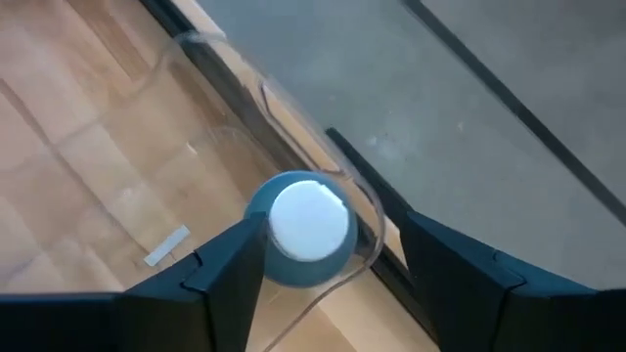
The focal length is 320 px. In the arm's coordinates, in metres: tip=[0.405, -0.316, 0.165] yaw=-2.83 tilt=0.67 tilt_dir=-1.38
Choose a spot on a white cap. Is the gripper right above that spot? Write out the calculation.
White cap: at (307, 211)
Where the gripper would land: (342, 228)
Error right in the picture ≈ -0.012 m
Error up in the picture ≈ 0.006 m
Picture right, in the arm's axes = (cos(yaw), sin(yaw)) = (cos(-2.83), sin(-2.83)) = (-0.952, -0.307)
Picture up, in the arm's axes = (-sin(yaw), cos(yaw)) = (0.307, -0.952)
Move = error right × picture right + error up × picture up = -0.012 × (-0.952, -0.307) + 0.006 × (0.307, -0.952) = (0.013, -0.002) m
New position = tip + move = (0.405, -0.316) + (0.013, -0.002) = (0.418, -0.318) m
Length of the move = √(0.013² + (-0.002)²) = 0.013 m
Lined up (within 0.02 m)? 0.013 < 0.02, so yes
